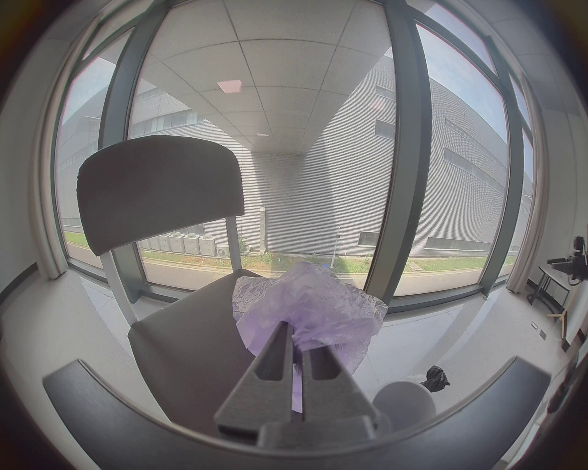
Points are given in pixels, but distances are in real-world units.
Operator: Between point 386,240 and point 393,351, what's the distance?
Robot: 56.5 centimeters
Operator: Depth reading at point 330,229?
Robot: 72.2 centimeters
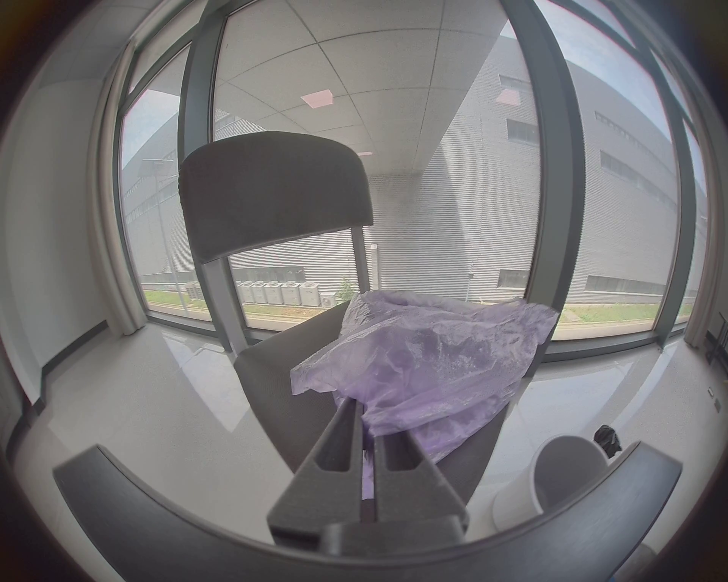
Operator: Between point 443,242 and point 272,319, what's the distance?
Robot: 85.6 centimeters
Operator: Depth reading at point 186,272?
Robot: 96.6 centimeters
